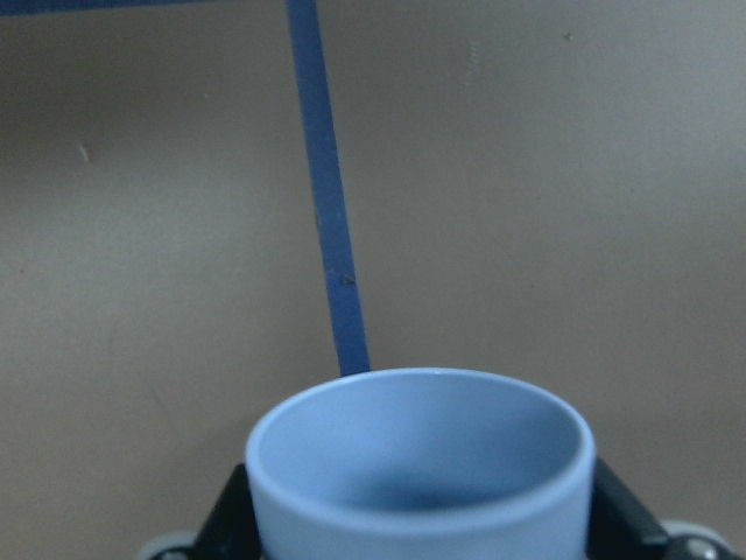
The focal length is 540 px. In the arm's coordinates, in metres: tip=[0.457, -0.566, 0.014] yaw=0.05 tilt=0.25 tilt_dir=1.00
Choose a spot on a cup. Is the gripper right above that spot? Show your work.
Cup: pixel (421, 463)
Where the gripper would land: (415, 476)
Offset right in the image: about 0.002 m
Offset up in the image: about 0.003 m
Image right, in the arm's axes = (cos(yaw), sin(yaw)) = (cos(0.05), sin(0.05)) = (0.999, 0.050)
Image up, in the arm's axes = (-sin(yaw), cos(yaw)) = (-0.050, 0.999)
Move = offset right * image right + offset up * image up = 0.002 * (0.999, 0.050) + 0.003 * (-0.050, 0.999) = (0.002, 0.003) m
New position = tip + move = (0.457, -0.566) + (0.002, 0.003) = (0.459, -0.563) m
Distance to move = sqrt(0.002^2 + 0.003^2) = 0.004 m
Lined up (within 0.02 m)? 0.004 < 0.02, so yes
